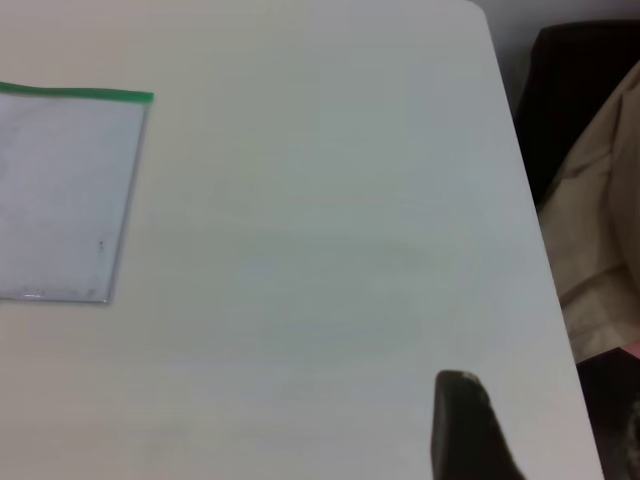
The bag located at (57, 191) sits 0.493 metres from the camera.
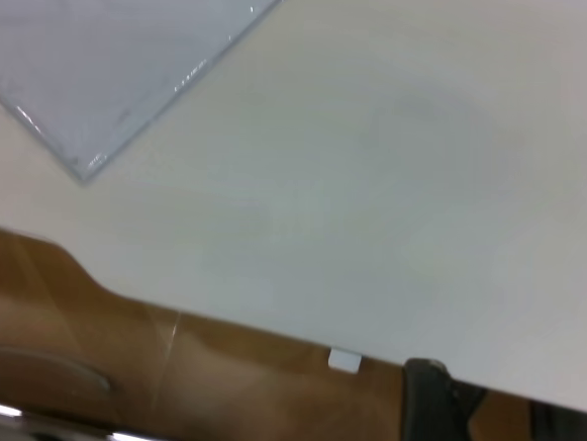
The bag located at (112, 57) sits 0.420 metres from the camera.
